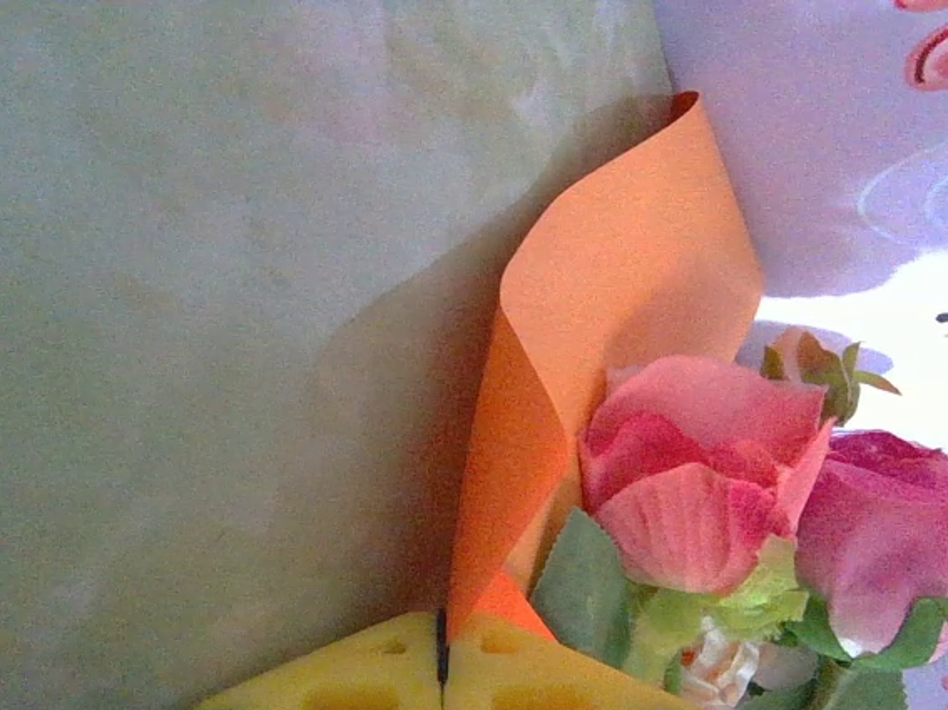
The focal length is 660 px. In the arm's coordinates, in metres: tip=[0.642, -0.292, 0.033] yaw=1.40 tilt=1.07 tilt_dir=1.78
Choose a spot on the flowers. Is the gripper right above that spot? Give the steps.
Flowers: at (704, 468)
Spot straight below the gripper: (404, 593)
Error right in the picture: about 0.056 m
Error up in the picture: about 0.011 m
Picture right, in the arm's axes = (cos(yaw), sin(yaw)) = (cos(1.40), sin(1.40)) = (0.170, 0.985)
Picture up, in the arm's axes = (-sin(yaw), cos(yaw)) = (-0.985, 0.170)
Move = error right * picture right + error up * picture up = 0.056 * (0.170, 0.985) + 0.011 * (-0.985, 0.170) = (-0.001, 0.057) m
Target = tip + move = (0.642, -0.292) + (-0.001, 0.057) = (0.641, -0.235) m
Length of the move = sqrt((-0.001)^2 + 0.057^2) = 0.057 m
Lined up (within 0.02 m)? 0.057 >= 0.02, so no
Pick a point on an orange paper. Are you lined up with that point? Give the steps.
Orange paper: at (621, 286)
Spot straight below the gripper: (404, 593)
Error right in the picture: about 0.070 m
Error up in the picture: about 0.046 m
Picture right, in the arm's axes = (cos(yaw), sin(yaw)) = (cos(1.40), sin(1.40)) = (0.170, 0.985)
Picture up, in the arm's axes = (-sin(yaw), cos(yaw)) = (-0.985, 0.170)
Move = error right * picture right + error up * picture up = 0.070 * (0.170, 0.985) + 0.046 * (-0.985, 0.170) = (-0.033, 0.077) m
Target = tip + move = (0.642, -0.292) + (-0.033, 0.077) = (0.609, -0.215) m
Length of the move = sqrt((-0.033)^2 + 0.077^2) = 0.084 m
Lined up (within 0.02 m)? 0.084 >= 0.02, so no
